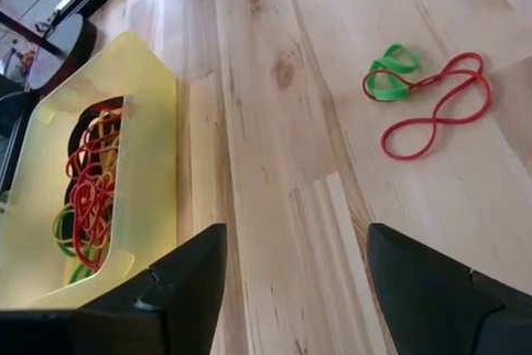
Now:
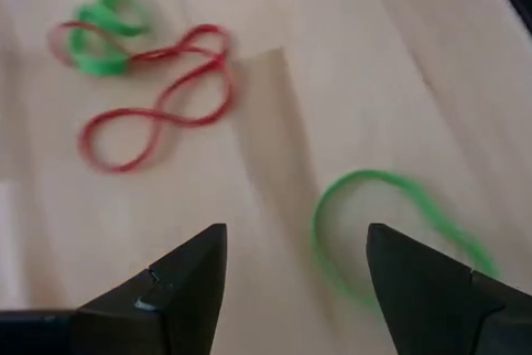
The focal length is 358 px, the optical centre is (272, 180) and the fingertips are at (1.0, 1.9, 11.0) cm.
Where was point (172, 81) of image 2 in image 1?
[443, 95]
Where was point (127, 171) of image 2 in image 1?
[416, 159]
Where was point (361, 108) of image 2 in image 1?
out of view
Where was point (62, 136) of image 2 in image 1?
[368, 142]
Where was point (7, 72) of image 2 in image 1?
[326, 110]
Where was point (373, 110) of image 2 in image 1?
out of view
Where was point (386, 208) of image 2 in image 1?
out of view
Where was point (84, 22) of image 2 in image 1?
[377, 70]
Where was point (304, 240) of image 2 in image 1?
out of view
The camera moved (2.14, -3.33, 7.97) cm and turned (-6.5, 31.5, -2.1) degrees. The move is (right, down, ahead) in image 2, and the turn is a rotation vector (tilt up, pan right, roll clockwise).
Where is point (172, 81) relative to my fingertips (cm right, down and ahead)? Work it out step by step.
Same point in image 1: (443, 95)
Lens distortion: small
Without the rotation = (443, 95) rotated by (6.5, -31.5, 2.1) degrees = (240, 63)
Disparity in x = 240 - 172 = 68 px
Pixels from centre = 240 - 272 = -32 px
Depth = (focal length * move right - pixels from centre * move ahead) / disparity = (358 * 2.14 - (-32) * 7.97) / 68 = (766.12 - (-255.04)) / 68 = 1021.16 / 68 = 15.0 cm
Right of the camera = (x - centre x) * depth / focal length = (172 - 272) * 15.0 / 358 = -4.2 cm
Down from the camera = (y - centre y) * depth / focal length = (81 - 180) * 15.0 / 358 = -4.1 cm
Offset = (right, down, depth) - fingertips = (-4.2, -4.1, 15.0) - (1.0, 1.9, 11.0) = (-5.2, -6.0, 4.0) cm
If I closed now, would that point be between the fingertips? no
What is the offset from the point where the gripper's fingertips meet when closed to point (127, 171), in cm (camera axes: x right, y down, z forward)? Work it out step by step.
Same point in image 1: (416, 159)
Lens distortion: small
Without the rotation = (416, 159) rotated by (6.5, -31.5, 2.1) degrees = (213, 121)
Disparity in x = 213 - 127 = 86 px
Pixels from centre = 213 - 272 = -59 px
Depth = (focal length * move right - pixels from centre * move ahead) / disparity = (358 * 2.14 - (-59) * 7.97) / 86 = (766.12 - (-470.23)) / 86 = 1236.35 / 86 = 14.4 cm
Right of the camera = (x - centre x) * depth / focal length = (127 - 272) * 14.4 / 358 = -5.8 cm
Down from the camera = (y - centre y) * depth / focal length = (171 - 180) * 14.4 / 358 = -0.4 cm
Offset = (right, down, depth) - fingertips = (-5.8, -0.4, 14.4) - (1.0, 1.9, 11.0) = (-6.8, -2.3, 3.4) cm
If I closed now, would that point be between the fingertips? no
